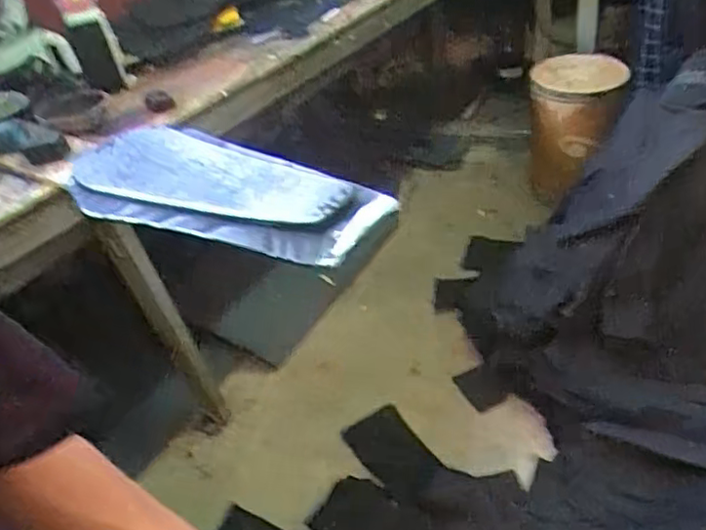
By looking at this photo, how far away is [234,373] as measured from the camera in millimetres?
1959

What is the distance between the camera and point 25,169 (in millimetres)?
1239

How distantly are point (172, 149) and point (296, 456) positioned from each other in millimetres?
882

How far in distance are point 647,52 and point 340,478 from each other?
1.55 metres

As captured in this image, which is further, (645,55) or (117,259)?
(645,55)

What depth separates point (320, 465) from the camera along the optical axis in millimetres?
1655

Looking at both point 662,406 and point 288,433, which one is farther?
point 288,433

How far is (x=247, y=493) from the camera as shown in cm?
169.4

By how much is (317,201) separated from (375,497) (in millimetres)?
923

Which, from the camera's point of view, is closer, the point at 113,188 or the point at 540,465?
the point at 113,188

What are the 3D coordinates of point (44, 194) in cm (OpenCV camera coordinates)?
(-54.7, -12.6, 121.2)

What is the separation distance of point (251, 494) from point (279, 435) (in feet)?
0.53

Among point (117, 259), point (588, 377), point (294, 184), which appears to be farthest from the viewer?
point (588, 377)

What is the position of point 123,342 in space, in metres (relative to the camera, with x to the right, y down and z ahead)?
(-0.530, 0.181, 1.553)

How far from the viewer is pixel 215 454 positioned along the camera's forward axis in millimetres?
1751

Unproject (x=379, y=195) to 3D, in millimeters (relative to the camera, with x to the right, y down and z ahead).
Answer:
(43, -106, 959)

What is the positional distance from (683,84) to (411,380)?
1129 millimetres

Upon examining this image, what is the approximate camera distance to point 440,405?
1845mm

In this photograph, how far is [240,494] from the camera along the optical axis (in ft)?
5.60

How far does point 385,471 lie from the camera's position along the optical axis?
1598 mm

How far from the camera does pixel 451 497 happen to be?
1518mm

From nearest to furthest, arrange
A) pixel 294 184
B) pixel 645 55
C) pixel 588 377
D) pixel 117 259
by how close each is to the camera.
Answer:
pixel 294 184
pixel 117 259
pixel 588 377
pixel 645 55

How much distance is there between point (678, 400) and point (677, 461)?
20.1 cm
